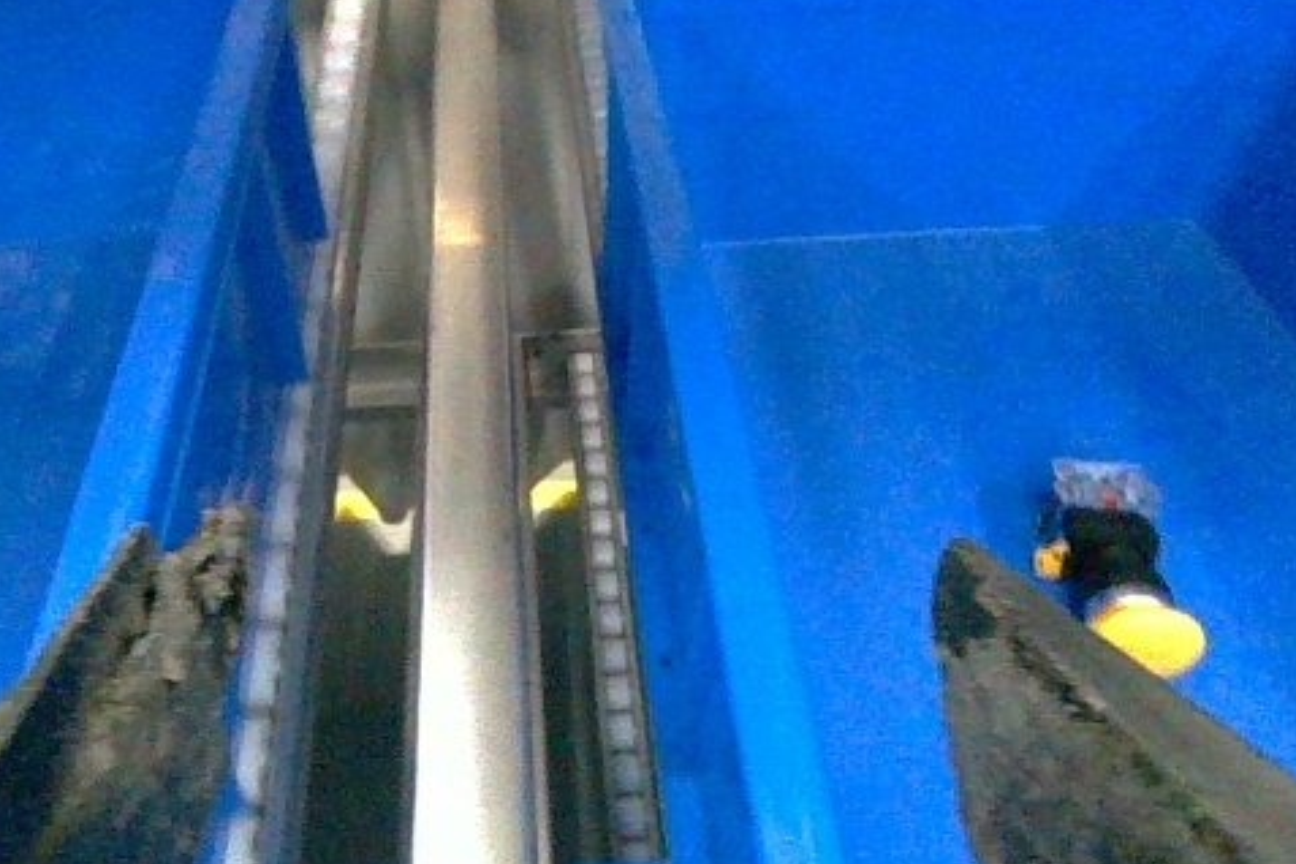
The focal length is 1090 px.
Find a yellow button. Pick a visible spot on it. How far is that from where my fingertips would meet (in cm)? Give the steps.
Where the fingertips would meet: at (579, 562), depth ≈ 10.0 cm
Yellow button: at (1164, 637), depth ≈ 37.1 cm
Forward = object depth − fingertip depth = 37.1 − 10.0 = 27.1 cm
Right of the fingertips ≈ 22.4 cm
Down from the fingertips ≈ 8.7 cm
Straight-line distance = √(forward² + right² + down²) = √(27.1² + 22.4² + 8.7²) = 36.2 cm
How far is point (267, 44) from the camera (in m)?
0.46
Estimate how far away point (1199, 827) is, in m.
0.07
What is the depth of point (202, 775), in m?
0.09
